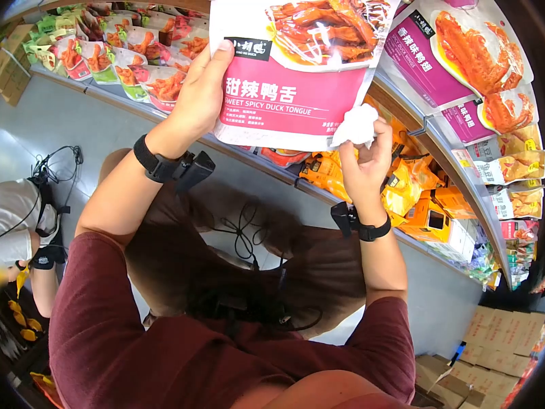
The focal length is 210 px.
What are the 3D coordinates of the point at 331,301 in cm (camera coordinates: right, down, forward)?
(12.4, 20.5, 39.7)

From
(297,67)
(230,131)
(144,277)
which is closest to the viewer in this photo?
(297,67)

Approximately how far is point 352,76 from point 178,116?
201 mm

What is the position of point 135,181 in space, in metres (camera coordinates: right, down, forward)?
(-0.165, -0.027, 0.212)

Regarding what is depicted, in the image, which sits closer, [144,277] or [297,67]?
[297,67]

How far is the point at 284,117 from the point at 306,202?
0.698 meters

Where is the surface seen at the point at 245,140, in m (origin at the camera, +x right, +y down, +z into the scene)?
(-0.033, -0.077, 0.241)

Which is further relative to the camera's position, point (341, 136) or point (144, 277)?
point (144, 277)

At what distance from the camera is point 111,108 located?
0.612 metres

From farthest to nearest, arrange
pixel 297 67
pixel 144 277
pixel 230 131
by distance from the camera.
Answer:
1. pixel 144 277
2. pixel 230 131
3. pixel 297 67

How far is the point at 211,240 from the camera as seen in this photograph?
33.27 inches

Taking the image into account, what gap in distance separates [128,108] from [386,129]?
87.0 cm

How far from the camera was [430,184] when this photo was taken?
0.655 metres

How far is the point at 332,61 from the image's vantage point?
176 mm

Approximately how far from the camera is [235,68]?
0.179 meters

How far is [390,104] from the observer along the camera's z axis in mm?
258

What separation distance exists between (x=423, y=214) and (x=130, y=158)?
1002 mm

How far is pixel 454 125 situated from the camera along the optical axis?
23.9cm

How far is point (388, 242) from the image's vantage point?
0.319 metres

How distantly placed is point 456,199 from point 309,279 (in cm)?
77.4

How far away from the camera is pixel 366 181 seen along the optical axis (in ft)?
0.849

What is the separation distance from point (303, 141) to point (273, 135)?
40 millimetres
